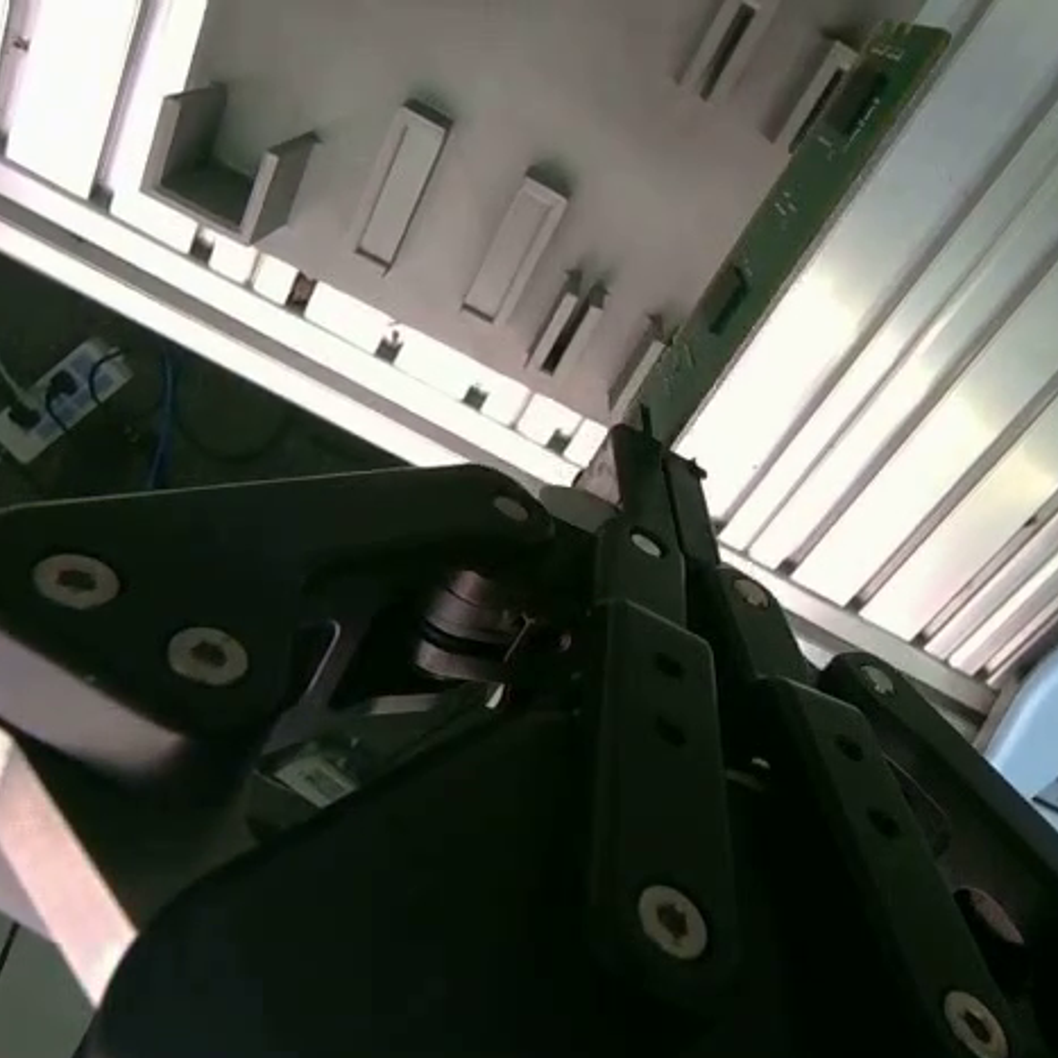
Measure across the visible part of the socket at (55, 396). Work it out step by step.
Real span ~ 7.3 cm
Opposite edges: (41, 379), (77, 422)
Apparent span = sqrt((77 - 41)**2 + (422 - 379)**2) = 56 px
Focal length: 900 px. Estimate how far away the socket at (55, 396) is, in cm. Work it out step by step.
Distance from the camera = focal length * real span / apparent span = 900 * 7.3 / 56 = 117.3 cm
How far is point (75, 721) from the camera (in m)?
0.069
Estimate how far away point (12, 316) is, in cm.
120.5
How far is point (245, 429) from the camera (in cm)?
127.6
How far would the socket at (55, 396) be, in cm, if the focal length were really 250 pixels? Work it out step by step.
Distance from the camera = focal length * real span / apparent span = 250 * 7.3 / 56 = 32.6 cm
